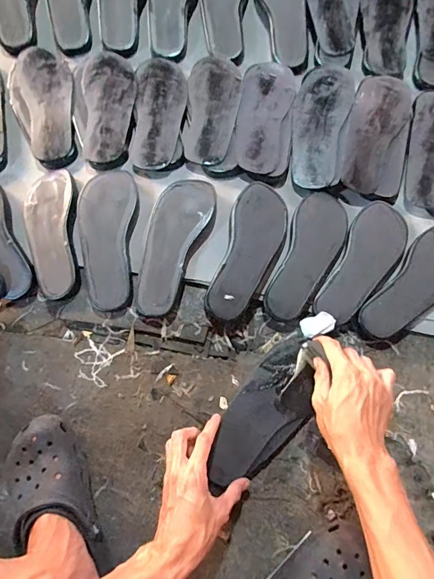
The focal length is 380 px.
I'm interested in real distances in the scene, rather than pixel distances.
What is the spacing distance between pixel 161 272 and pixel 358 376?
12.20 inches

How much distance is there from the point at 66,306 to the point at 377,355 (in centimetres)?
49.6

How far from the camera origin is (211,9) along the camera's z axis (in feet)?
2.44

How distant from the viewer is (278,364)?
22.04 inches

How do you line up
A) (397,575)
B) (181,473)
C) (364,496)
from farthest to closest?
(181,473) → (364,496) → (397,575)

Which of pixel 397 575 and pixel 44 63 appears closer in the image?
pixel 397 575

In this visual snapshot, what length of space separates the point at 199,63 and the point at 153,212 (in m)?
0.33

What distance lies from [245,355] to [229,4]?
26.72 inches

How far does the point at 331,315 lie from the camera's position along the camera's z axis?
0.58 metres

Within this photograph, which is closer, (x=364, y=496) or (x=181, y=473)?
(x=364, y=496)

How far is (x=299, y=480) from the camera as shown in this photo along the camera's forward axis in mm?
545

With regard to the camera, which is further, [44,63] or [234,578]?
[44,63]

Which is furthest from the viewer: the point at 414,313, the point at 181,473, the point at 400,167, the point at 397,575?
the point at 400,167

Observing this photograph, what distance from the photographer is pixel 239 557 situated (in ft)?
1.71

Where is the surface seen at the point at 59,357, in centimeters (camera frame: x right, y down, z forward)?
(-24.4, 10.5, 59.0)

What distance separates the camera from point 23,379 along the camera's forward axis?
0.58 meters

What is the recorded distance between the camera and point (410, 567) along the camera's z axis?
0.33 metres

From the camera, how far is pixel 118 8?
0.74m

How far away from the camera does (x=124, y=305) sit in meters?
0.58

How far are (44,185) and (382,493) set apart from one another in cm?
65.1

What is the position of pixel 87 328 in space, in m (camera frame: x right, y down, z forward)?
(-0.202, 0.061, 0.595)

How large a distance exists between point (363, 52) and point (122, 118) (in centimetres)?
47.3

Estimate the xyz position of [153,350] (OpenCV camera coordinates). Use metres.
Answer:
(-0.098, 0.094, 0.585)
